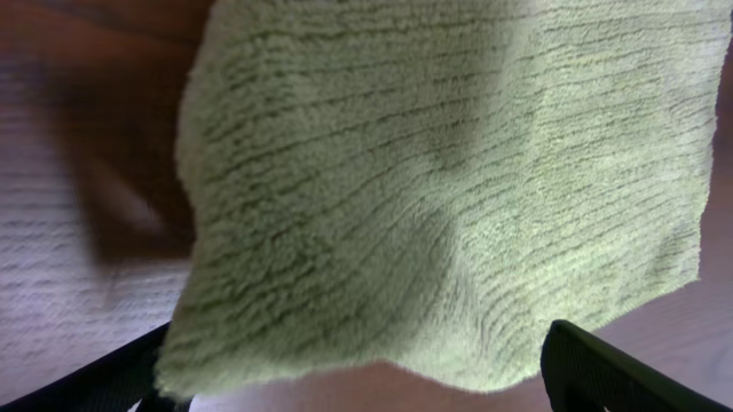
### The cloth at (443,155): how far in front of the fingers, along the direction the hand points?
approx. 5.9 centimeters

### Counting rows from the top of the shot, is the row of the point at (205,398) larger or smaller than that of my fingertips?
larger

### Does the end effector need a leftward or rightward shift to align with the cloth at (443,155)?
right

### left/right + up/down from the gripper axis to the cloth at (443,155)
2.8 centimeters right / 3.0 centimeters up

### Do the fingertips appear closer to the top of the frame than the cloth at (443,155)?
no

